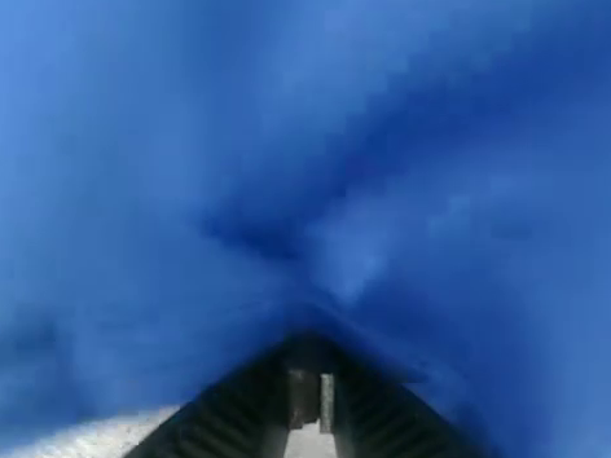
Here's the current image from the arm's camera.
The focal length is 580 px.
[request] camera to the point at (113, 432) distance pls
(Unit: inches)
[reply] 7.4
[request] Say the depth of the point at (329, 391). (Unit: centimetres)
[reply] 12.1
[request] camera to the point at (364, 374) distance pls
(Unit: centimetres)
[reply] 12.0
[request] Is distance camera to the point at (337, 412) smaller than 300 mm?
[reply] yes
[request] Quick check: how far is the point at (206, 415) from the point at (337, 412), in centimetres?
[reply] 2.8
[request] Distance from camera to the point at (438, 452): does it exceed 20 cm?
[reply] no
